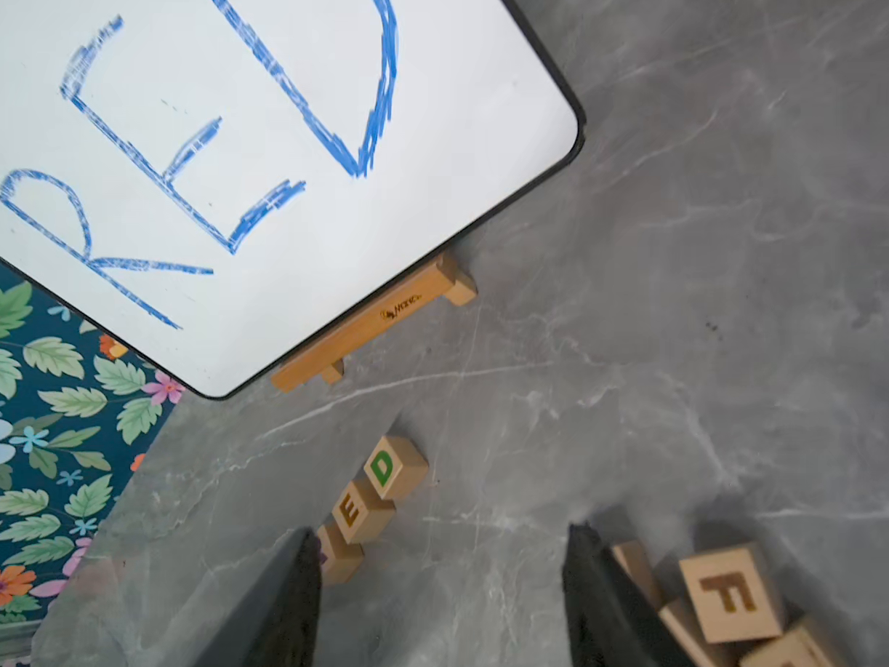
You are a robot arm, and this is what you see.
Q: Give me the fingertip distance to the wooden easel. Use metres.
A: 0.243 metres
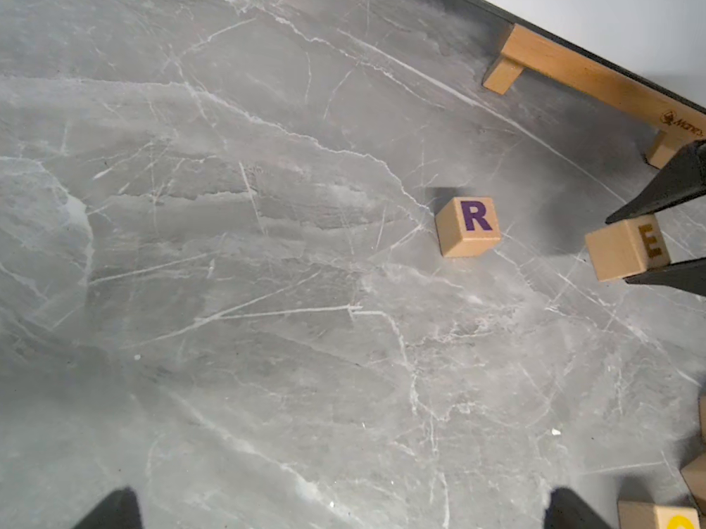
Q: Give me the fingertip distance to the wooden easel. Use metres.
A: 0.394 metres
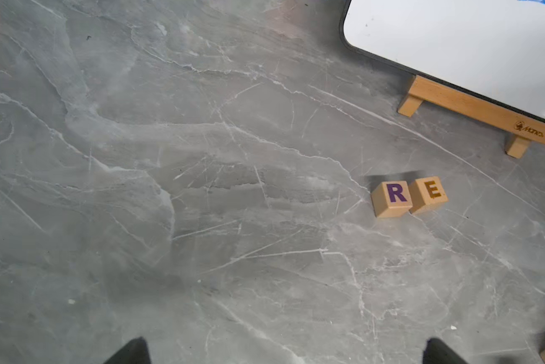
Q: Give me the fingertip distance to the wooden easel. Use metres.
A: 0.396 metres
